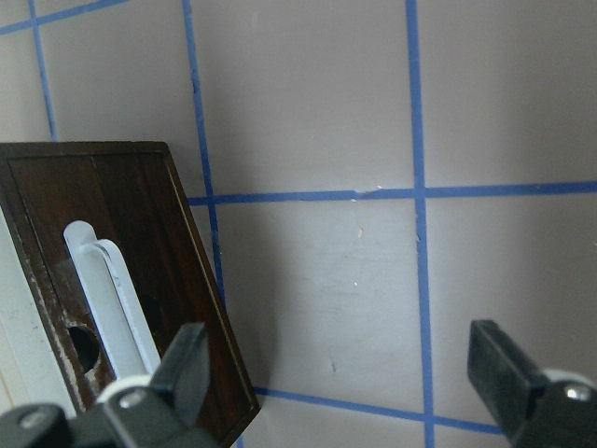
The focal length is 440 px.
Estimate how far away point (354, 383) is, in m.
0.475
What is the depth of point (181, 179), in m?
0.510
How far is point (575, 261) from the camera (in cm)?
37.1
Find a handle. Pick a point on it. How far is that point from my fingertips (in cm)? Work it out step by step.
Where the fingertips would meet: at (337, 328), depth: about 15.9 cm
Handle: at (98, 260), depth: about 37.0 cm
Ahead = object depth - fingertip depth = 37.0 - 15.9 = 21.1 cm
Right of the fingertips: about -18.8 cm
Down from the fingertips: about -0.6 cm
Distance = sqrt(ahead^2 + right^2 + down^2) = sqrt(21.1^2 + (-18.8)^2 + (-0.6)^2) = 28.3 cm
